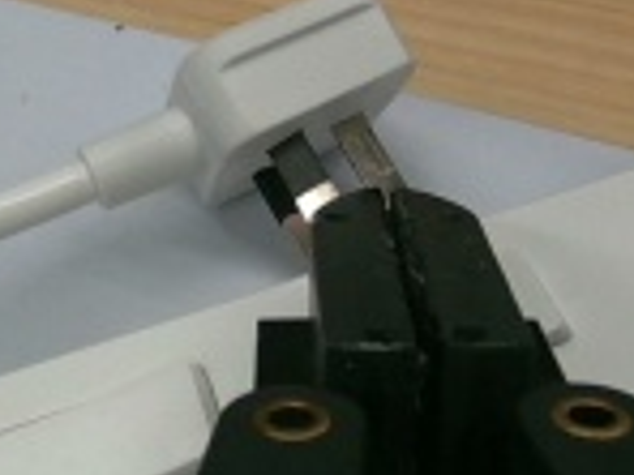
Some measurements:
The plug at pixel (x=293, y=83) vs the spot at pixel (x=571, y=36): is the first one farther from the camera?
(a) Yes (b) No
b
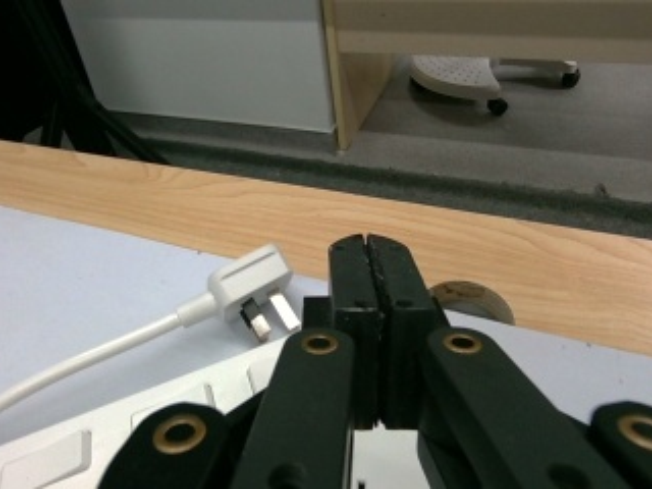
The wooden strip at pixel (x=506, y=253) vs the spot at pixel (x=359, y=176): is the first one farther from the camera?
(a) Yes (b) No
b
